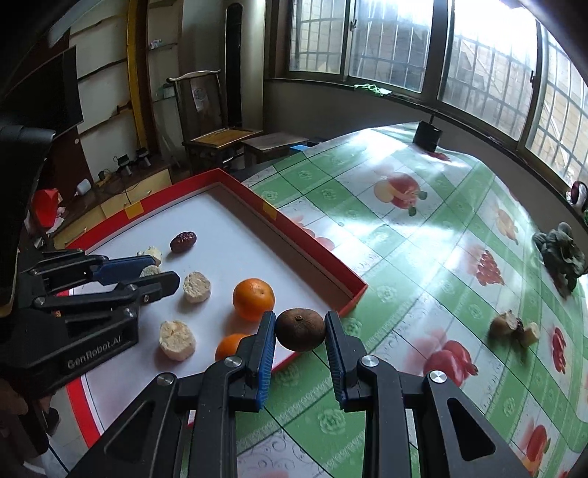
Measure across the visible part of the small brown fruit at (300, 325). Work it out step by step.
True span ≈ 2.2 cm
Endpoints: (300, 307), (300, 352)
Span in the image = 352 - 307 = 45 px
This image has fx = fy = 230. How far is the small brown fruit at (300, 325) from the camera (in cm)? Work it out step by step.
Depth = focal length · true span / span in the image = 230 · 2.2 / 45 = 11.2 cm
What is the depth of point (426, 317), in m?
0.196
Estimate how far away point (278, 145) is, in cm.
122.2
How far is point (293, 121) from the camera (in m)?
1.582
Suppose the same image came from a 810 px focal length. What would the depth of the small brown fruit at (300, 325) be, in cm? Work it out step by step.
Depth = focal length · true span / span in the image = 810 · 2.2 / 45 = 39.6 cm
